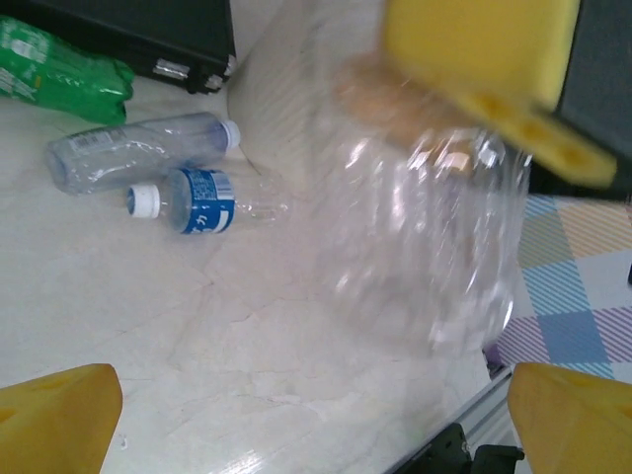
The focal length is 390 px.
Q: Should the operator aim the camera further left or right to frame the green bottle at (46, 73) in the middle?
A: left
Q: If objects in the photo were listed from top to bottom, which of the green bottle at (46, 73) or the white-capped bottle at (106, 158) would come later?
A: the white-capped bottle
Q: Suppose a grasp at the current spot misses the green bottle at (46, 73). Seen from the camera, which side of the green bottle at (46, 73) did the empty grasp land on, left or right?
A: right
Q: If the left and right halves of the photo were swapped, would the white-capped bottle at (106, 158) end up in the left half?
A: no
